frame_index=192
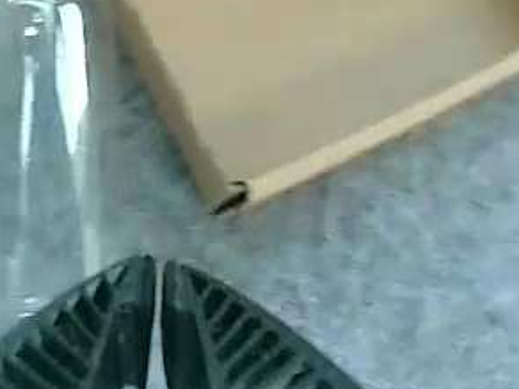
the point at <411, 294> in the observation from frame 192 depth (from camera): 25.4 cm
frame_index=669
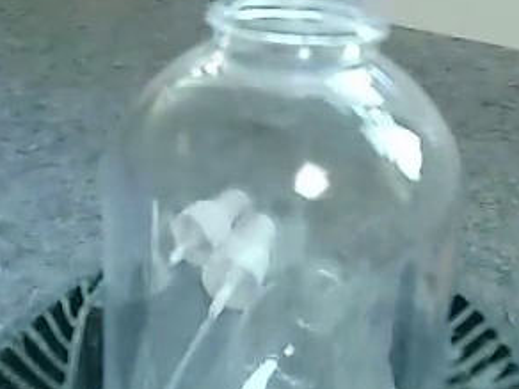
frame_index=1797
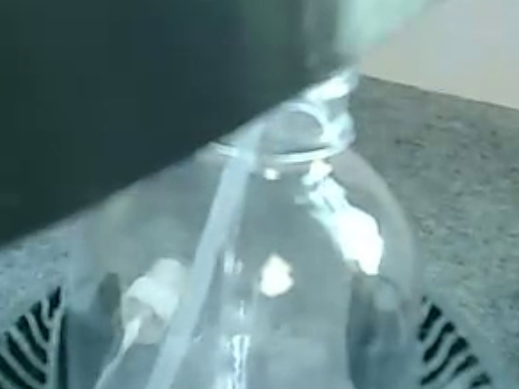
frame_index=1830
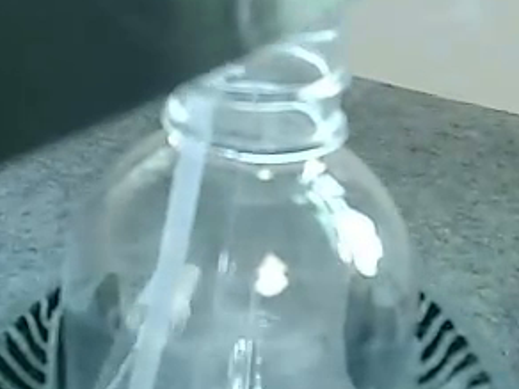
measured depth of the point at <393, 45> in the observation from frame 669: 45.6 cm
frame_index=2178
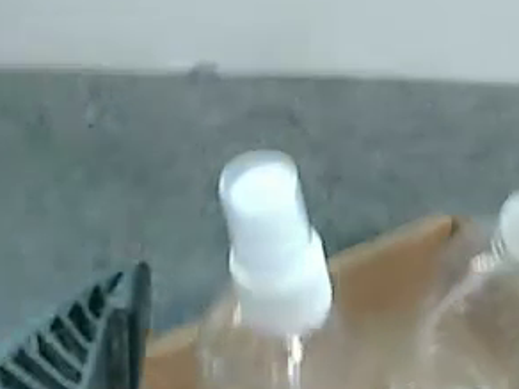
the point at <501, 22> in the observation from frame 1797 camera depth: 43.9 cm
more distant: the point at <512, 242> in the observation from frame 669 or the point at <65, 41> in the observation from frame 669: the point at <65, 41> in the observation from frame 669
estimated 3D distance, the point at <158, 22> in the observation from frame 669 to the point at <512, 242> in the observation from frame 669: 25.6 cm
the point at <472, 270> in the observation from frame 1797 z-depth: 34.2 cm
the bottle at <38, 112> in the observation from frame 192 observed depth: 23.6 cm
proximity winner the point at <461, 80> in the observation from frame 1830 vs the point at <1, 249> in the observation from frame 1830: the point at <1, 249> in the observation from frame 1830
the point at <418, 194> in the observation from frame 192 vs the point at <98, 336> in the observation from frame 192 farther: the point at <418, 194> in the observation from frame 192
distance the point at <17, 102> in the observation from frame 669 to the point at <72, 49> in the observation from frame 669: 6.3 cm
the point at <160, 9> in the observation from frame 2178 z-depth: 37.5 cm
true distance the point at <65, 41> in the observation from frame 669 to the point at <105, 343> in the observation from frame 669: 37.9 cm
